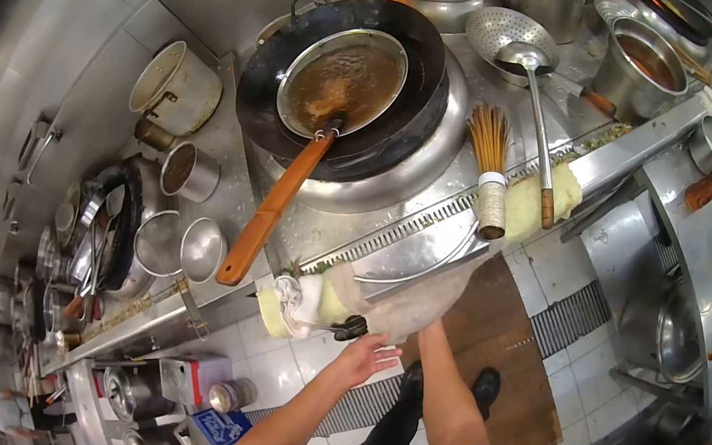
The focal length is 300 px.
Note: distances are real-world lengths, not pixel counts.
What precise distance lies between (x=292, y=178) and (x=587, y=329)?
4.770 feet

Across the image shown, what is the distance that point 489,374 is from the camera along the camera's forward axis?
3.518 feet

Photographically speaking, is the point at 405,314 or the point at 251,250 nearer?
the point at 251,250

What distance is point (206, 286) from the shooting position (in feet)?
2.313

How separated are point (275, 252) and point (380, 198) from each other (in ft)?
0.932

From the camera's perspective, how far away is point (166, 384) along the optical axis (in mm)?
1259

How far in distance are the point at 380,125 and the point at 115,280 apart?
982 mm

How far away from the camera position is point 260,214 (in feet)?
1.319

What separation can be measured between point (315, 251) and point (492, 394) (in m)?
1.005

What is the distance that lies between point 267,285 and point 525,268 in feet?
3.630

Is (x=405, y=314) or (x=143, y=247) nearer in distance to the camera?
(x=405, y=314)

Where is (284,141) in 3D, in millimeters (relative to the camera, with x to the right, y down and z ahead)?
(-147, -167, 597)

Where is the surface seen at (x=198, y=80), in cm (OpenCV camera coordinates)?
(-49.2, -44.5, 78.3)

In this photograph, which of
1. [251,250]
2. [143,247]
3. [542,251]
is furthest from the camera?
[542,251]

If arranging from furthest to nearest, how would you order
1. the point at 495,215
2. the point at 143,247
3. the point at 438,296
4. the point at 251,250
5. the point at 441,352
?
the point at 143,247 > the point at 438,296 > the point at 441,352 > the point at 495,215 > the point at 251,250

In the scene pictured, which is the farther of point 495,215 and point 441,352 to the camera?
point 441,352

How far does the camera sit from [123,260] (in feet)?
2.591

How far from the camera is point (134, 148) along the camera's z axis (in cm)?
114.6

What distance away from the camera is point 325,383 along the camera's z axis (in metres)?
0.459

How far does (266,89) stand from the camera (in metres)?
0.629

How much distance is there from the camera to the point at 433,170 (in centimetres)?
62.6

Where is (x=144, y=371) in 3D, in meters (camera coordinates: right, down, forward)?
(-1.228, 0.849, 1.278)

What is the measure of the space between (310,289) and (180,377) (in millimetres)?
1278
